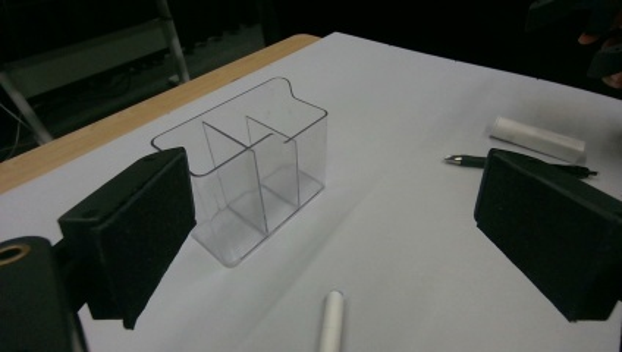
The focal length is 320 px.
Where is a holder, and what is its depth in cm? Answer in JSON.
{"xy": [270, 150], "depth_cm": 22.9}
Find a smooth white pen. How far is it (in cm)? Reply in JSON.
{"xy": [333, 304], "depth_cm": 22.5}
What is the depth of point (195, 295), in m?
0.24
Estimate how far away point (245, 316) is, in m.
0.23
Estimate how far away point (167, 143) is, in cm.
23.0
